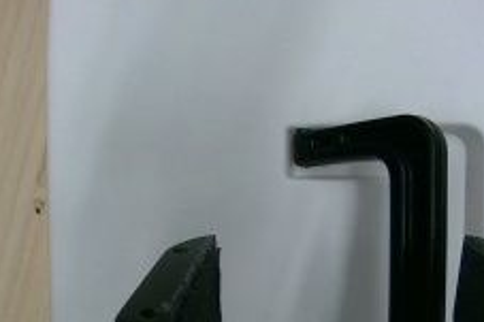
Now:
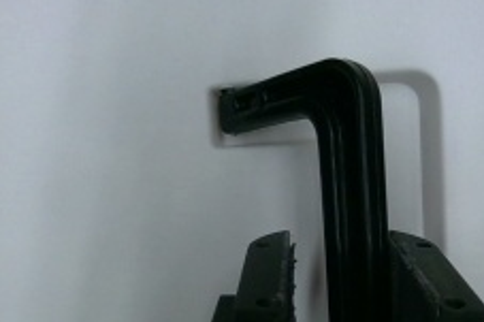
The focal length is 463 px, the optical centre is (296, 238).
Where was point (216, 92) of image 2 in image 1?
[292, 131]
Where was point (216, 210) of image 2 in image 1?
[285, 230]
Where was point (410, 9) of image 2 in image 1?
[464, 73]
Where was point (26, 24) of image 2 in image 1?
[134, 61]
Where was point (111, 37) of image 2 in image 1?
[207, 77]
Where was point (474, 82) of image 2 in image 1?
out of view
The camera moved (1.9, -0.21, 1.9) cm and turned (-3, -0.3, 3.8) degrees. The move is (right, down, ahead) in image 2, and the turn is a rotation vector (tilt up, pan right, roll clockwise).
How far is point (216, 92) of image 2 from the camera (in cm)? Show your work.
In image 1: (292, 131)
Lens distortion: small
With the camera's turn undone = (292, 131) rotated by (3, 0.3, -3.8) degrees = (286, 106)
Parallax in x = 286 - 216 = 70 px
Pixels from centre = 286 - 296 = -10 px
Depth = (focal length · move right - pixels from centre · move ahead) / parallax = (463 · 1.9 - (-10) · 1.9) / 70 = (879.7 - (-19)) / 70 = 898.7 / 70 = 12.8 cm
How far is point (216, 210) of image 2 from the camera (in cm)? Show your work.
In image 1: (285, 230)
Lens distortion: small
With the camera's turn undone = (285, 230) rotated by (3, 0.3, -3.8) degrees = (286, 206)
Parallax in x = 286 - 216 = 70 px
Pixels from centre = 286 - 296 = -10 px
Depth = (focal length · move right - pixels from centre · move ahead) / parallax = (463 · 1.9 - (-10) · 1.9) / 70 = (879.7 - (-19)) / 70 = 898.7 / 70 = 12.8 cm
